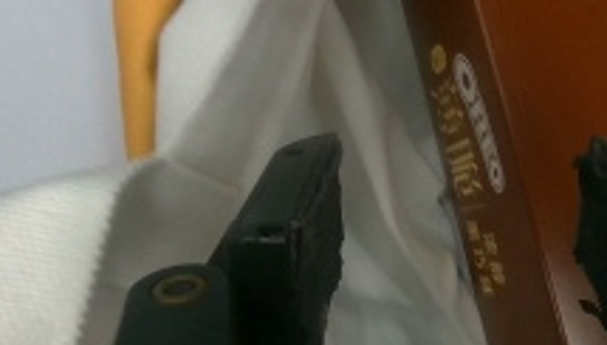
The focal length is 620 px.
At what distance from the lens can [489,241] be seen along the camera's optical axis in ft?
0.597

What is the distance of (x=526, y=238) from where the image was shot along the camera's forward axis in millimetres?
160

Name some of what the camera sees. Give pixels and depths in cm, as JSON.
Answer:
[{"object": "long brown box", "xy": [509, 1], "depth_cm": 16.2}]

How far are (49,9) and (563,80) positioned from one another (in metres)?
0.161

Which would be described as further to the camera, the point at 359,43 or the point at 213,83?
the point at 359,43

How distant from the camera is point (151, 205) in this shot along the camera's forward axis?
0.330 feet

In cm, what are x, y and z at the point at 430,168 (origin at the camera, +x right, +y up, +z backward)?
(4.4, 0.2, -20.8)

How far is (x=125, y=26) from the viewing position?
173 millimetres

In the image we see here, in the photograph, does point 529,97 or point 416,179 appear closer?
point 529,97

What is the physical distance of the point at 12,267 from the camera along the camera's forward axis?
0.094 metres

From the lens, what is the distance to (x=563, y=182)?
0.518 feet

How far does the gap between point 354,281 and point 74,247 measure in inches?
4.95

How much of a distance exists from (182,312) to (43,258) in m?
0.034

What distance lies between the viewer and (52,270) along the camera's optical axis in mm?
94

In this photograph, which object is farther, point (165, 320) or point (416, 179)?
point (416, 179)

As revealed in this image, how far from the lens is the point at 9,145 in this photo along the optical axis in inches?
8.05

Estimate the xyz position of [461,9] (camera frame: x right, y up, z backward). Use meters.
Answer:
(0.045, 0.046, -0.168)

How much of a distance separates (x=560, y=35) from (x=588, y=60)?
1.1 centimetres
